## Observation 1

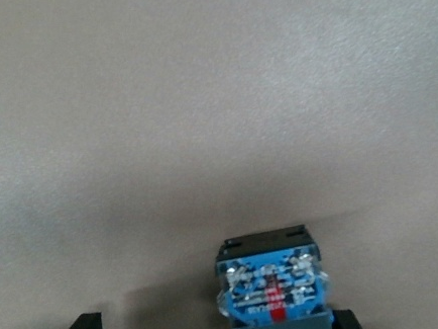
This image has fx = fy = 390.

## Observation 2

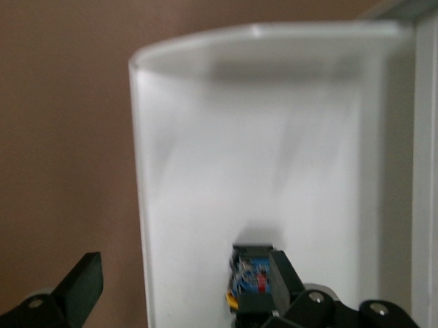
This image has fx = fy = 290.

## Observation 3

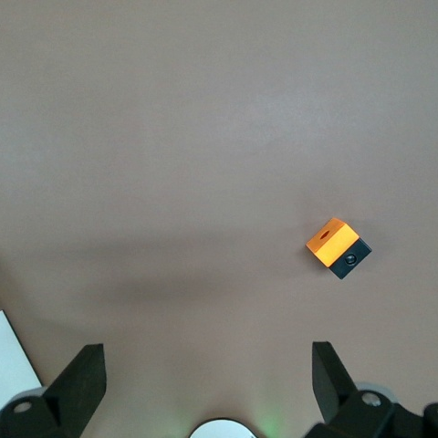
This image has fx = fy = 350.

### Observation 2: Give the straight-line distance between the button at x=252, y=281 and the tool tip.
8.1 cm.

